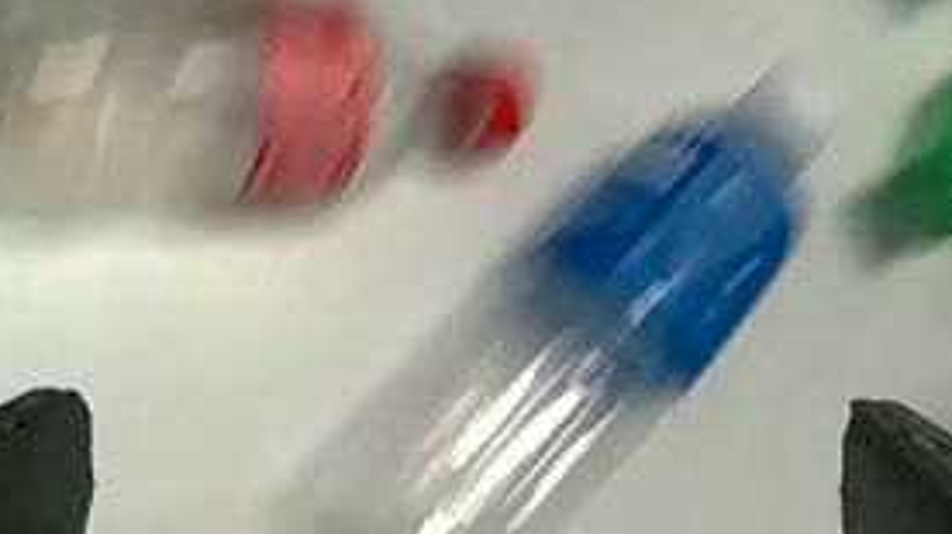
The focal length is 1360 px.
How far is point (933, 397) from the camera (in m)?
0.510
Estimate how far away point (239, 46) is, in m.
0.350
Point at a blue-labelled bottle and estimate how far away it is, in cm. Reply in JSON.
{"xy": [477, 449], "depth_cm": 43.0}
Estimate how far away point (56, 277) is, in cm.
37.9
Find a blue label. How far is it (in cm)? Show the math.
Location: (677, 239)
Opposite edges: (606, 177), (757, 298)
Apparent size = sqrt((757 - 606)^2 + (298 - 177)^2) = 193 px
Actual size: about 5.8 cm
Distance from the camera = focal length * actual size / apparent size = 1360 * 5.8 / 193 = 40.9 cm
